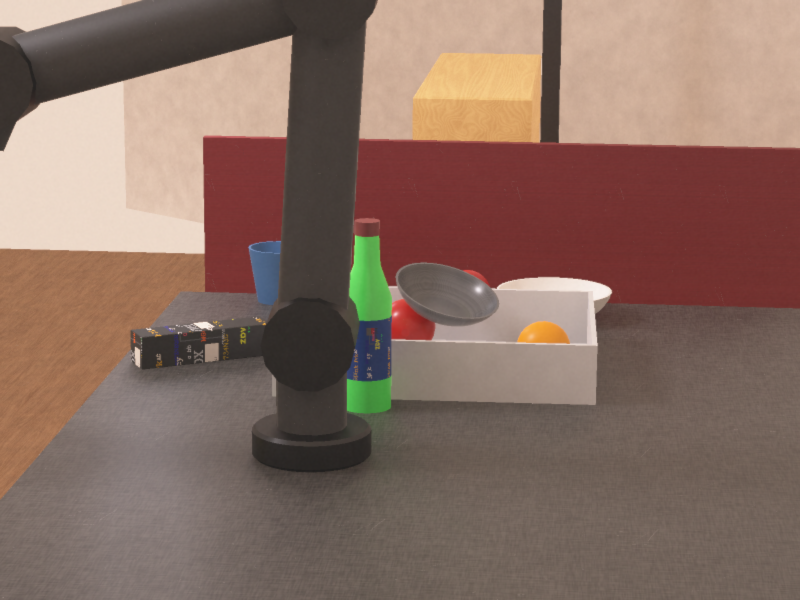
Depth of pixel x=148, y=309 from the viewer? I need it in meters.
Around 6.64 meters
i need the depth for the bottle near x=373, y=327
I need it in meters.
Around 2.46 meters
Need depth of the box near x=197, y=342 from the camera. I need it in meters.
Around 2.69 meters
